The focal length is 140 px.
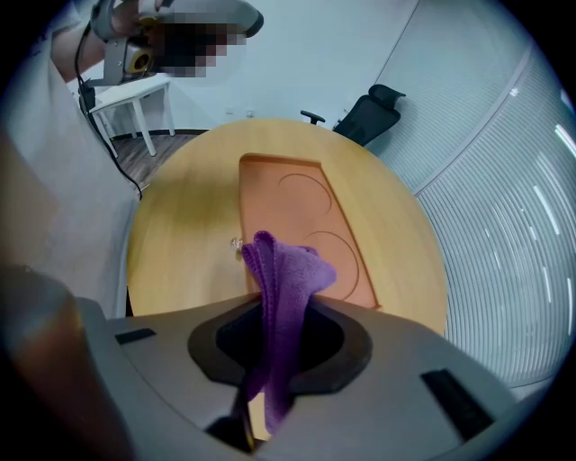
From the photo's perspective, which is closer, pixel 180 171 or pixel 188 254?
pixel 188 254

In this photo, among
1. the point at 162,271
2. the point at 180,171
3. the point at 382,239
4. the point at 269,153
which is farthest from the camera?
the point at 269,153

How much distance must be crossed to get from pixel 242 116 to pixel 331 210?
1907 millimetres

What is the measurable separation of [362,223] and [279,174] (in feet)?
0.765

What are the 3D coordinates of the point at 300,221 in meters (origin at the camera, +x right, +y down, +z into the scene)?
(0.017, -0.007, 0.168)

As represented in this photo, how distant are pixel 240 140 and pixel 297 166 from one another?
239 millimetres

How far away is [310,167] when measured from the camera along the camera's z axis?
8.94 inches

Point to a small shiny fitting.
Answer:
(236, 243)

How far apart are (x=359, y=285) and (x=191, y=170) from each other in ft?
1.195

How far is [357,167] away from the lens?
1.500 ft

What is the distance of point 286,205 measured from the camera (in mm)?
175

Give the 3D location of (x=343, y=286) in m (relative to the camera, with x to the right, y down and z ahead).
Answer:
(0.064, 0.067, 0.140)

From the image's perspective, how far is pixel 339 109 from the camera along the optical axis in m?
1.252

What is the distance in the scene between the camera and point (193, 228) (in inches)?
7.58

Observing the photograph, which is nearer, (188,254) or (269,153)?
(188,254)

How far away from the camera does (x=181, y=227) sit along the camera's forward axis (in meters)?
0.187

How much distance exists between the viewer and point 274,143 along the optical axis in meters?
0.374

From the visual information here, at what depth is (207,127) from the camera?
1.439m
